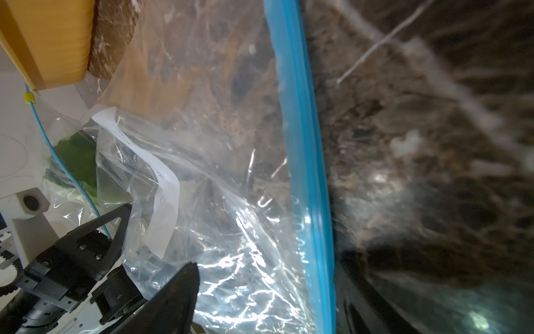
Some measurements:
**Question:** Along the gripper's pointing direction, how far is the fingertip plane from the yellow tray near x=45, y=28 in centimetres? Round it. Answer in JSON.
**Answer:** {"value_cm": 13}

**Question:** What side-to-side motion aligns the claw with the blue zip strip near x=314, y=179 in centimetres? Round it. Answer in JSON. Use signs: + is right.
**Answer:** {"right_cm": 2}

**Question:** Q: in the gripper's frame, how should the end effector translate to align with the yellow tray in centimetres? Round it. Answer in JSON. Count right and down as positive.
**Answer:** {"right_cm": -19, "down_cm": -11}

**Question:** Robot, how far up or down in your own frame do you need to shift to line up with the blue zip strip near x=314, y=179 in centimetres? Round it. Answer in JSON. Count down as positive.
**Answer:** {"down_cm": -5}

